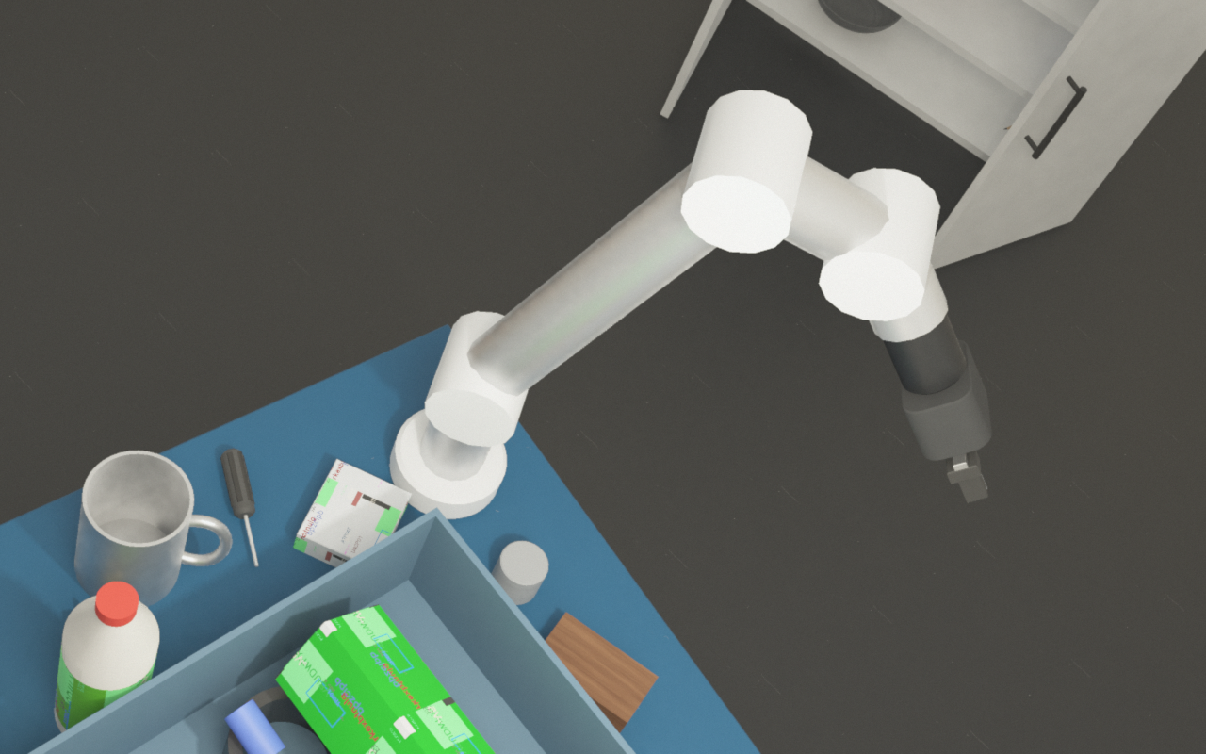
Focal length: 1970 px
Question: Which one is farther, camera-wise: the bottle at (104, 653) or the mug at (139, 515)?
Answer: The mug is further away.

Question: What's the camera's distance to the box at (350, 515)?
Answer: The camera is 5.6 ft from the box at (350, 515).

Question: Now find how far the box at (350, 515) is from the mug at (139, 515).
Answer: They're about 0.6 ft apart.

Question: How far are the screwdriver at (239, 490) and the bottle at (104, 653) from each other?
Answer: I get 0.9 ft.

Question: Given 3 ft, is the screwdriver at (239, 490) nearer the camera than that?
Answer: no

